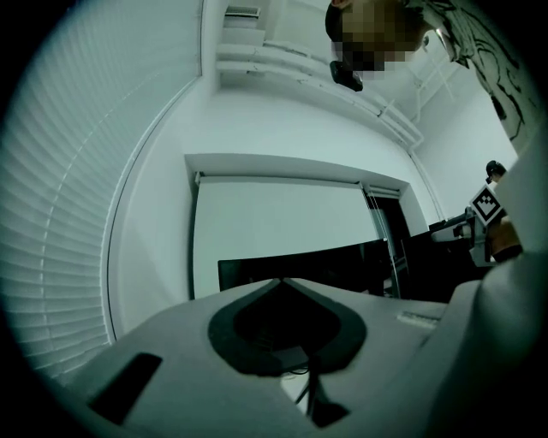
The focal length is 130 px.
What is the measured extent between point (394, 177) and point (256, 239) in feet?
4.693

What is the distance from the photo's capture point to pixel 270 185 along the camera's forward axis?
79.2cm

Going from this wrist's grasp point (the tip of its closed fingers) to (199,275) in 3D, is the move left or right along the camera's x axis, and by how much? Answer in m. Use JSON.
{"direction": "left", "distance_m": 0.378}

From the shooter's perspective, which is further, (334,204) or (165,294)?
(334,204)

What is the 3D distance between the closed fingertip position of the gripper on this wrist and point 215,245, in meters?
0.585

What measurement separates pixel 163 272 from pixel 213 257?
9.22 inches

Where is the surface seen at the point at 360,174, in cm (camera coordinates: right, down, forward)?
(68.5, -35.5, 92.7)

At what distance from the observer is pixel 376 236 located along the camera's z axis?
2.844 feet

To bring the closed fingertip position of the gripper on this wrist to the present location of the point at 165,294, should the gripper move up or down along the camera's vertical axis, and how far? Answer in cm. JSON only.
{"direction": "down", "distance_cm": 24.0}

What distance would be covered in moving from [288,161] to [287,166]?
0.041 m

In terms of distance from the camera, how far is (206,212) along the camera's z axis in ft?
2.108

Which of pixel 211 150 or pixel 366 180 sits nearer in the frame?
pixel 211 150

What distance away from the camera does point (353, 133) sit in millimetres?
1125

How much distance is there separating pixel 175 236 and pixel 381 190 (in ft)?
5.652

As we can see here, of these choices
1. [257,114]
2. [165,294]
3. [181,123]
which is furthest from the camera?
[257,114]

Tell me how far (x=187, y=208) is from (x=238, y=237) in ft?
1.144

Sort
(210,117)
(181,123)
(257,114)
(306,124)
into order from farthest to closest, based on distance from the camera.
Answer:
(306,124), (257,114), (210,117), (181,123)

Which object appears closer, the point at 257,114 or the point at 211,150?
the point at 211,150

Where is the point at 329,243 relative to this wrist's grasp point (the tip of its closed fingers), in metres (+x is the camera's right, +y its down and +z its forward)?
(0.311, 0.102, 0.636)

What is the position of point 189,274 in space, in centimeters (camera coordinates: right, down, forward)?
(-47.9, 31.1, 60.1)

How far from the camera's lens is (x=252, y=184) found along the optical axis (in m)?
0.766

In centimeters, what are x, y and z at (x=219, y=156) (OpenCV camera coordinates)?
(-31.0, -33.3, 63.2)

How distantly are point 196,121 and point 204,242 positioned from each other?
2.564ft

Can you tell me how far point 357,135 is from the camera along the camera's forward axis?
3.714 ft

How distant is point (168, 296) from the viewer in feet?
1.225

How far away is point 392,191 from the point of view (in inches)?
46.84

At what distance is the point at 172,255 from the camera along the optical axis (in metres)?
0.465
